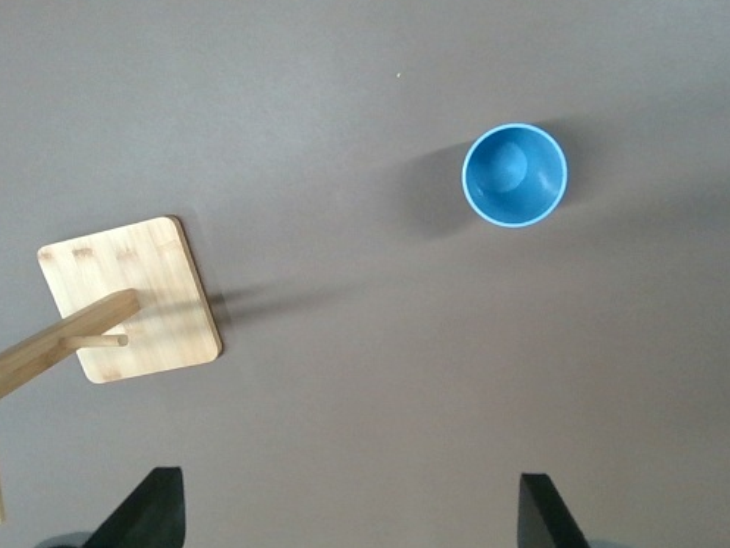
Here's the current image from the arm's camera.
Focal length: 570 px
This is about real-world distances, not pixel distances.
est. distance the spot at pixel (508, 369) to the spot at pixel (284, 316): 9.5 inches
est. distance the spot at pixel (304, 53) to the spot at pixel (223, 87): 3.3 inches
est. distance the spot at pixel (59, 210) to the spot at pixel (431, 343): 16.1 inches
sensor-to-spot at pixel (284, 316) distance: 23.6 inches
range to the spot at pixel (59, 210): 23.7 inches
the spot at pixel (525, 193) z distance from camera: 20.2 inches
